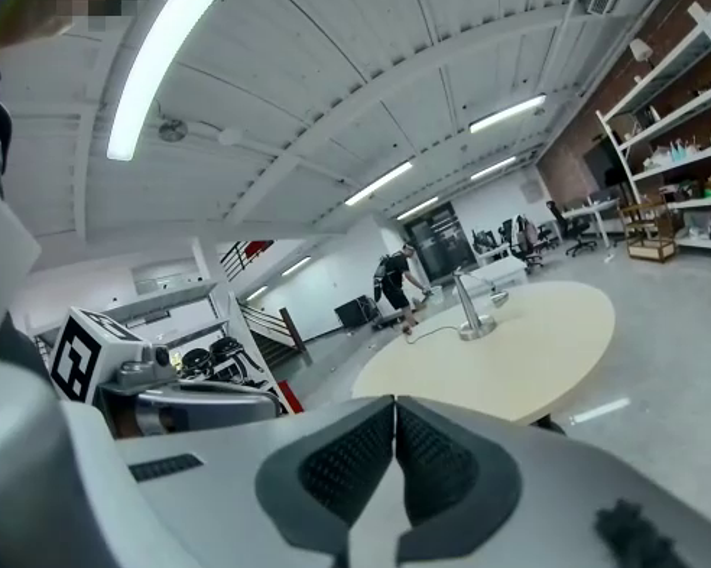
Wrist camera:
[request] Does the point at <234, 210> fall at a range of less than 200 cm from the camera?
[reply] Nope.
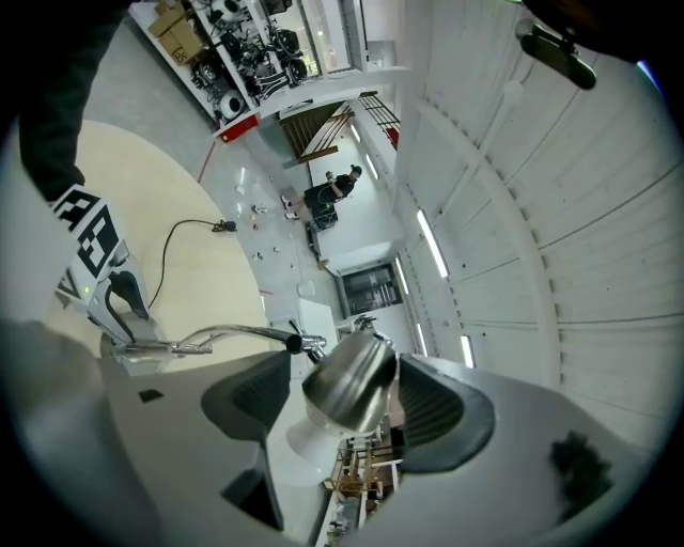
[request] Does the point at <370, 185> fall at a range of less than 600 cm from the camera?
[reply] Yep.
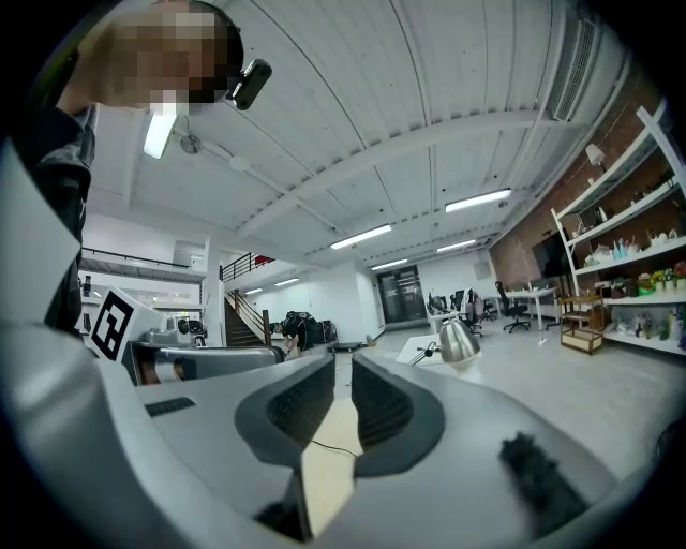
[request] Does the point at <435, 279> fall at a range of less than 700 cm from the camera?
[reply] Yep.
